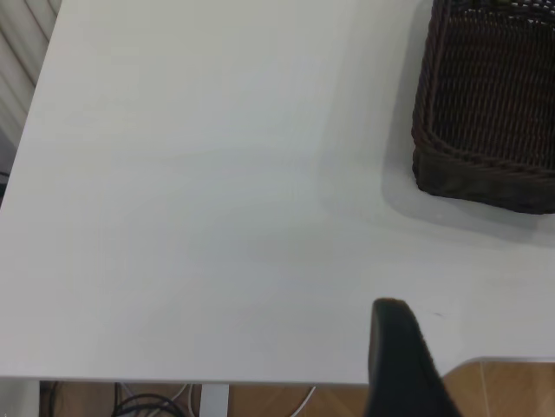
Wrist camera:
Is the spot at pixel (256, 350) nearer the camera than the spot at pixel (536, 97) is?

Yes

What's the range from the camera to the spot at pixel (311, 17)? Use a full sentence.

The spot at pixel (311, 17) lies at roughly 62.7 centimetres from the camera.

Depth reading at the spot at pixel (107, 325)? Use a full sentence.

The spot at pixel (107, 325) is at a depth of 47.4 centimetres.

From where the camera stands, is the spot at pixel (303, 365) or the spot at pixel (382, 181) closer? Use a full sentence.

Between the spot at pixel (382, 181) and the spot at pixel (303, 365), the nearer to the camera turns out to be the spot at pixel (303, 365).

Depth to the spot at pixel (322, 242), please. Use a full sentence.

The camera depth at the spot at pixel (322, 242) is 50.5 centimetres.

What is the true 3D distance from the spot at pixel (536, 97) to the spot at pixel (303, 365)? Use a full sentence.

The spot at pixel (536, 97) and the spot at pixel (303, 365) are 36.3 centimetres apart.

